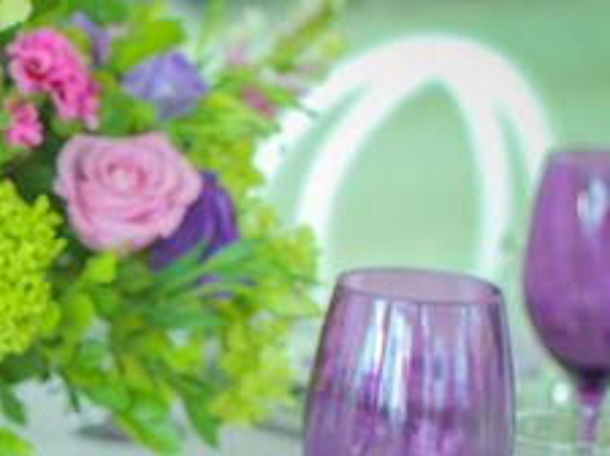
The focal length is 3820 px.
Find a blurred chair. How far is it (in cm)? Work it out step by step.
Pixel: (380, 99)
Opposite edges: (264, 147), (551, 131)
Apparent span = √((551 − 264)² + (147 − 131)²) = 287 px
True span ≈ 36.0 cm
Depth = focal length × true span ÷ apparent span = 3820 × 36.0 ÷ 287 = 479.2 cm
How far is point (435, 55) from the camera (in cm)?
475.6
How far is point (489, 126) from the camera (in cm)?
479.9
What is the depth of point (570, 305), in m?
3.332
